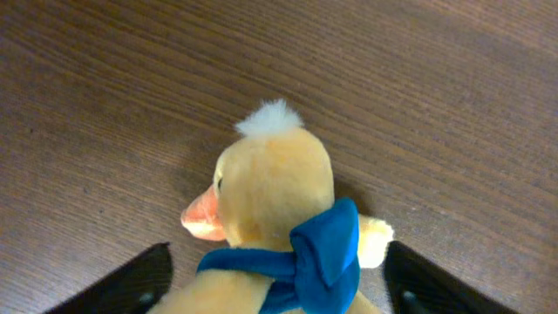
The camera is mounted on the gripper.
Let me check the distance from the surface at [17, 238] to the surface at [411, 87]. 0.22 m
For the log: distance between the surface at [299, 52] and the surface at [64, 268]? 0.17 m
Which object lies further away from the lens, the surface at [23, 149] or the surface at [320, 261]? the surface at [23, 149]
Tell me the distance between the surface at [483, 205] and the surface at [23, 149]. 0.25 m
